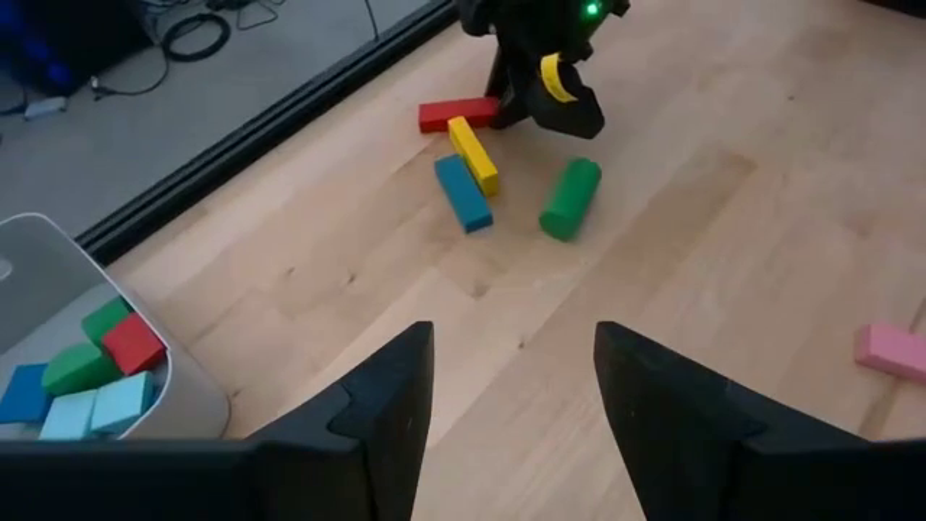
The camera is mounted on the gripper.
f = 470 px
From the camera's perspective, does the hand sit right or left of the yellow bar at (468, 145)?
right
Which is it in the photo: is the red block at (133, 345) up or down from the green cylinder?
down
Judging by the image, which way, down or up, should the yellow bar go to reach the red block at (133, 345)?
down
Going by the photo, to move the red block at (133, 345) to where the green cylinder is, would you go right or left?
right
